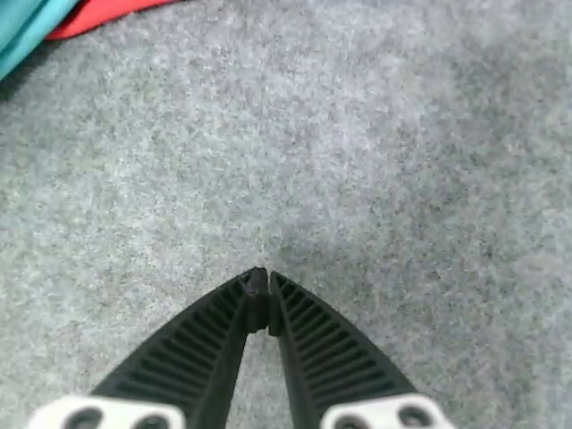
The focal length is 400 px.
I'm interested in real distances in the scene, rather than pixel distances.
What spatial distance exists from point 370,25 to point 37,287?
0.492 feet

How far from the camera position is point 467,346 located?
13.5 cm

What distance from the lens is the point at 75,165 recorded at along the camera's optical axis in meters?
0.144

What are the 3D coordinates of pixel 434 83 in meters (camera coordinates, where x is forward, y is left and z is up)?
(0.144, -0.050, 0.047)

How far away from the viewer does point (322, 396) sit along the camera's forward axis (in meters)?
0.079

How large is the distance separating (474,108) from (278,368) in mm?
113

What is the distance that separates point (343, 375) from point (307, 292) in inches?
1.26

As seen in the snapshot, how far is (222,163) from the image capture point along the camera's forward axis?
0.470 feet

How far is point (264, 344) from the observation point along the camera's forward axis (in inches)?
5.37

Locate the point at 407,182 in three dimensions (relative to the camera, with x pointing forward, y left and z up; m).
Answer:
(0.141, -0.039, 0.011)

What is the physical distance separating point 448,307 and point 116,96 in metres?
0.138

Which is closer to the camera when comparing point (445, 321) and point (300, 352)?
point (300, 352)

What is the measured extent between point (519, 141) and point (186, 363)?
0.129m

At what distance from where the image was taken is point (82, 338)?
138 mm

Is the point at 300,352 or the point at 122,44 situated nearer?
the point at 300,352

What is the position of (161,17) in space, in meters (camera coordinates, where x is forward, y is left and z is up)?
(0.149, 0.049, 0.073)

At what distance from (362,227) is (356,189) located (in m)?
0.013

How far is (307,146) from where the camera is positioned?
0.470ft

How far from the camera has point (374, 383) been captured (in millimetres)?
83

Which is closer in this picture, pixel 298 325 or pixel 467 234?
pixel 298 325

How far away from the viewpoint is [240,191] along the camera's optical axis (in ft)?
0.465
